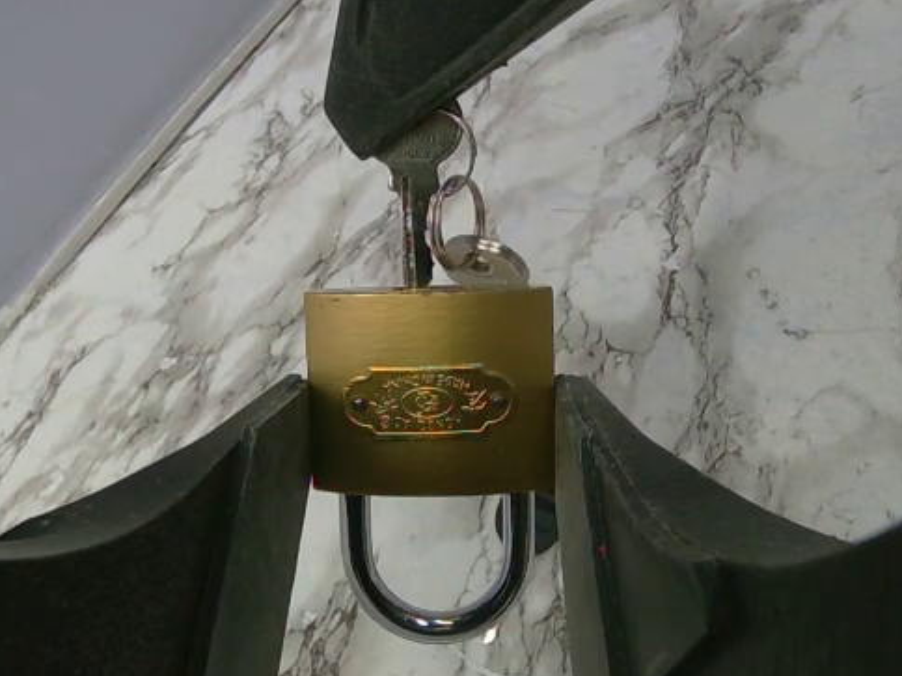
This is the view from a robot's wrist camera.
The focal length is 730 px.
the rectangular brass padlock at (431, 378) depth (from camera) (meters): 0.13
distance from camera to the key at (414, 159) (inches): 5
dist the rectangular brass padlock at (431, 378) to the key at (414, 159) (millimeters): 42
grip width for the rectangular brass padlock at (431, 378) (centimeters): 5
